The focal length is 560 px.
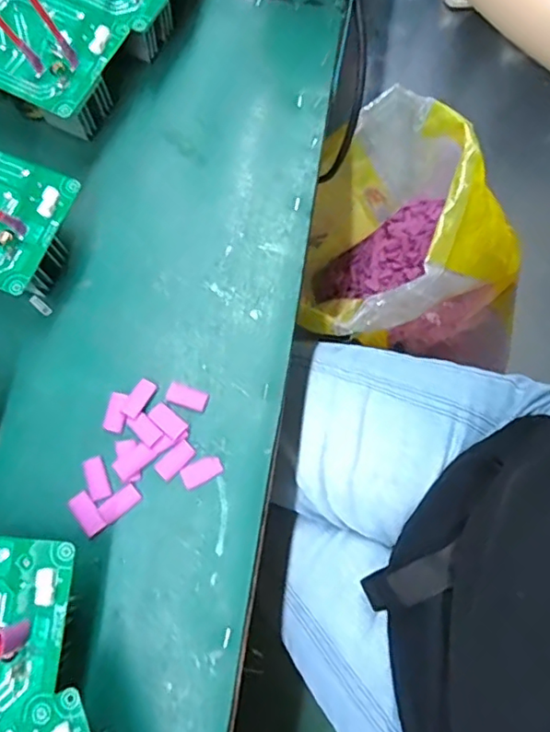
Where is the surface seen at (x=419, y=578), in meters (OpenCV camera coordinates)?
(0.101, 0.148, 0.407)

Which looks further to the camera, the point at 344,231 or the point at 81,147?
the point at 344,231

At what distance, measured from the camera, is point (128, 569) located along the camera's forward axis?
336mm

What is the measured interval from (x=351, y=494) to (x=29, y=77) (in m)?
0.407

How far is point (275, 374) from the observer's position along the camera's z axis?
360 mm

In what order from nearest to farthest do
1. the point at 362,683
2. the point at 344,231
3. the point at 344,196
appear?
the point at 362,683 → the point at 344,196 → the point at 344,231

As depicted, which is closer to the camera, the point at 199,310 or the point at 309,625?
the point at 199,310

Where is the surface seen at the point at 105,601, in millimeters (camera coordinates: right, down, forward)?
(-99, 137, 332)

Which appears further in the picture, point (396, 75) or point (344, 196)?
point (396, 75)

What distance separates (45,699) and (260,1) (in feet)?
1.577

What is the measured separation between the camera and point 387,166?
2.299 ft

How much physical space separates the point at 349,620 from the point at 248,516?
21.6 cm

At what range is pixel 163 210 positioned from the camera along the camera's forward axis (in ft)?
1.262

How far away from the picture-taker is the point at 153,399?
352 mm

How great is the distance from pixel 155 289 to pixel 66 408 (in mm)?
97

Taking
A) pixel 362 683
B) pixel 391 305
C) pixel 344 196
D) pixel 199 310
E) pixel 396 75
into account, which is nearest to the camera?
pixel 199 310

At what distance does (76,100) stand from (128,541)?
0.280m

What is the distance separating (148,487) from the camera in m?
0.343

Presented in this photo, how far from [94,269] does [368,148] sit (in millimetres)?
418

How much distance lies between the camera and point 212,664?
1.066ft

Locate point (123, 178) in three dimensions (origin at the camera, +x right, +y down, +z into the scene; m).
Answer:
(-0.108, -0.135, 0.386)

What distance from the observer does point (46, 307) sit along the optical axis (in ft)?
1.204

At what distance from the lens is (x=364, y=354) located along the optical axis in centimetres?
53.9
